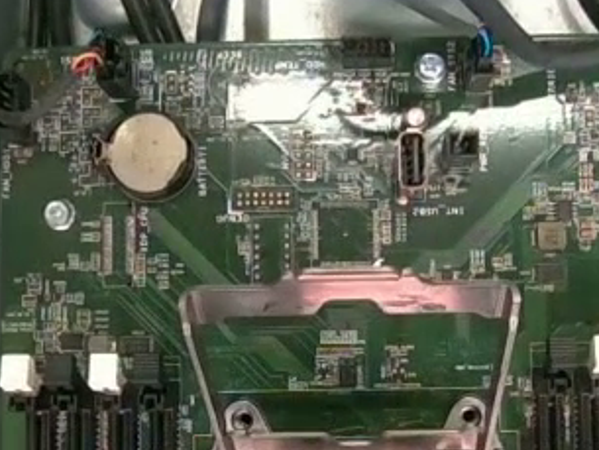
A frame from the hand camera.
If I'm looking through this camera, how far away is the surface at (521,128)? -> ~198mm
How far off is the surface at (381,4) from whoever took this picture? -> ~219mm
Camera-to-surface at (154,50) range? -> ~209mm
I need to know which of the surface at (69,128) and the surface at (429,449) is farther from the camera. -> the surface at (69,128)
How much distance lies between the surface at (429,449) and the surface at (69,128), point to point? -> ~121mm
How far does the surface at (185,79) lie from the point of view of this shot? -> ~207mm
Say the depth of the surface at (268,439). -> ~185mm
